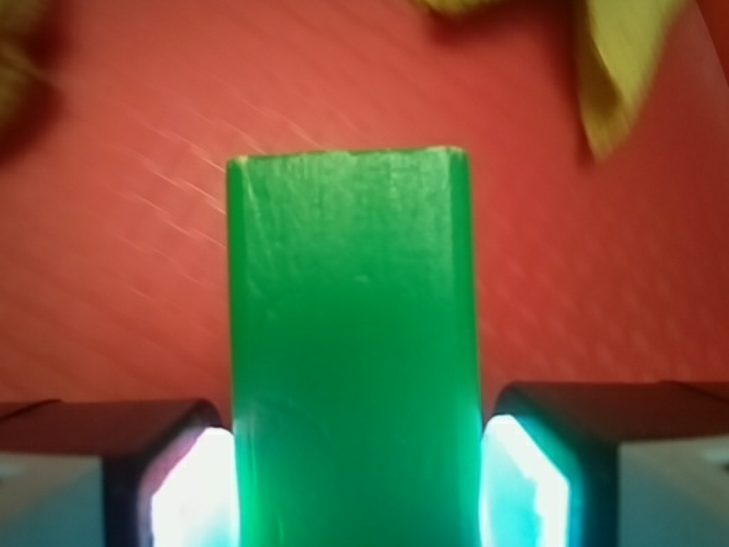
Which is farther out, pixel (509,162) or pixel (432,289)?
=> Pixel (509,162)
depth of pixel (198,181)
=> Roughly 10.1 centimeters
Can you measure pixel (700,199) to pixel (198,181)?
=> Roughly 13.5 centimeters
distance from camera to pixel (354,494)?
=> Roughly 6.9 centimeters
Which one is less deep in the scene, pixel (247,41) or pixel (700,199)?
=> Pixel (247,41)
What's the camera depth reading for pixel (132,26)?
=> Roughly 9.9 centimeters
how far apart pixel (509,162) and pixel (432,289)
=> Roughly 5.9 centimeters
